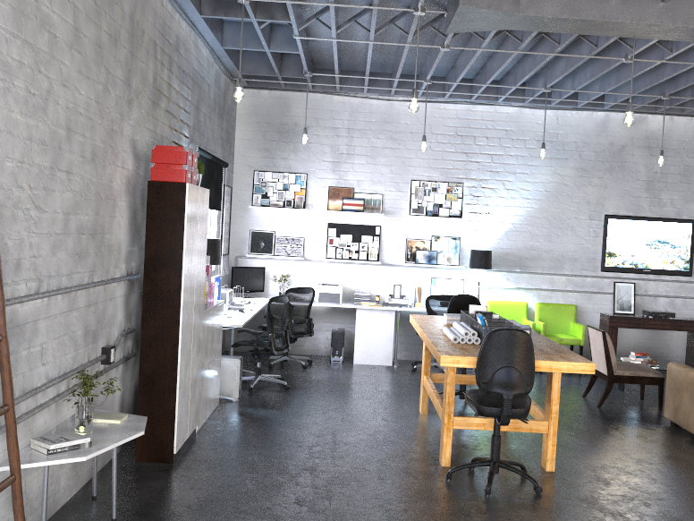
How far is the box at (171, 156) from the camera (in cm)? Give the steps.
Opposite edges: (151, 154), (197, 156)
Real size: about 33.9 cm
Apparent size = sqrt((197 - 151)^2 + (156 - 154)^2) = 46 px
Focal length: about 790 px
Depth = focal length * real size / apparent size = 790 * 33.9 / 46 = 582.2 cm
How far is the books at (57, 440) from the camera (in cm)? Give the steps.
Opposite edges: (31, 446), (90, 436)
Real size: about 32.0 cm
Apparent size = sqrt((90 - 31)^2 + (446 - 436)^2) = 60 px
Depth = focal length * real size / apparent size = 790 * 32.0 / 60 = 421.3 cm
